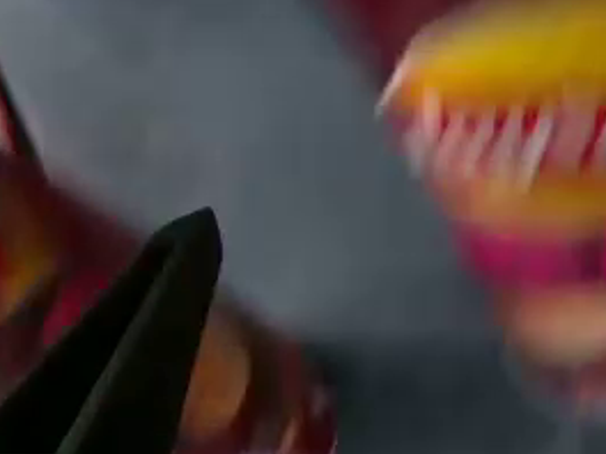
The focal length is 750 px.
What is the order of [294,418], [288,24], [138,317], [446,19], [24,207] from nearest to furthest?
[446,19], [138,317], [24,207], [294,418], [288,24]

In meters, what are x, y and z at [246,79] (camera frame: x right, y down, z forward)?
(-0.022, -0.064, 0.343)

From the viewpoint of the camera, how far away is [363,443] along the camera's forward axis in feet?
0.81

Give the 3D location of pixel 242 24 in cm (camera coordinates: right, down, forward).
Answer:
(-2.6, -9.2, 36.1)

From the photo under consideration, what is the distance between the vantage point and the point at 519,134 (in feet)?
0.29

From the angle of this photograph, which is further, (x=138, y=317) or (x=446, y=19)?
(x=138, y=317)

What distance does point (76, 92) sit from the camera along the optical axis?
37.8cm

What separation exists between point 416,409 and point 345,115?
0.13 metres

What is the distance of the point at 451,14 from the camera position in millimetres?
73

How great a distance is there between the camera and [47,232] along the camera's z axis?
0.15 m

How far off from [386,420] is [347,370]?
23 mm

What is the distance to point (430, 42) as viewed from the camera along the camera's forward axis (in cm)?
7.9

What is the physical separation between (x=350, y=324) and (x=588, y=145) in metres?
0.18

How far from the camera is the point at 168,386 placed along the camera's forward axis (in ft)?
0.34

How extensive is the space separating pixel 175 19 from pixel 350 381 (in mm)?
206

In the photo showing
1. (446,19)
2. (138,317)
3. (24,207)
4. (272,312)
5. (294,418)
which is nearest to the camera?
(446,19)

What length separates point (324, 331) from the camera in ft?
0.89

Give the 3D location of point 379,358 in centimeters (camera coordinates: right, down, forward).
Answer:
(2.7, 4.6, 25.7)

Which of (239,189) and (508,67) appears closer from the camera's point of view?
(508,67)

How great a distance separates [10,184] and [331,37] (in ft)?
0.69

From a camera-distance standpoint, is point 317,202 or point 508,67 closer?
point 508,67

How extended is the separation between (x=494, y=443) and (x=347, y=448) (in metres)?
0.05

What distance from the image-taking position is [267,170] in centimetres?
31.5
